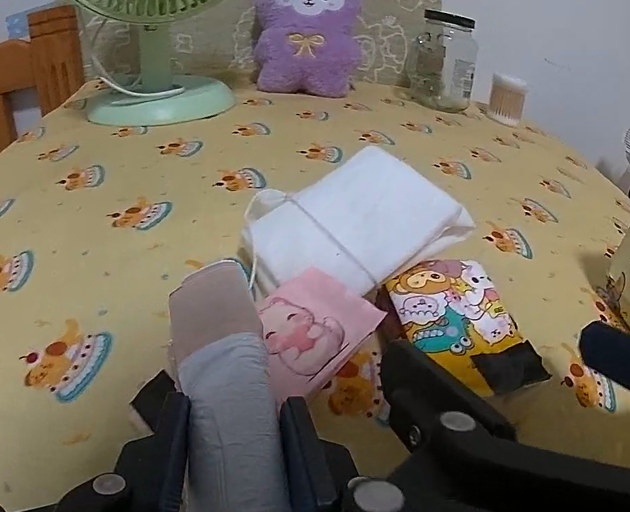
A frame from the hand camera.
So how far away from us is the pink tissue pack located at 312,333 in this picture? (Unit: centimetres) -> About 14.6 centimetres.
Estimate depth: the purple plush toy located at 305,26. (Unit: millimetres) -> About 475 millimetres.
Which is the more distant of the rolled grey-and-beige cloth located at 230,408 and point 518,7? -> Point 518,7.
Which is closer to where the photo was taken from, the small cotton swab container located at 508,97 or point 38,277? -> Point 38,277.
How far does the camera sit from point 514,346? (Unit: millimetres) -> About 143 millimetres.
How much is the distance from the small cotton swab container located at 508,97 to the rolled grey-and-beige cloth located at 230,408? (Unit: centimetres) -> About 60.7 centimetres.
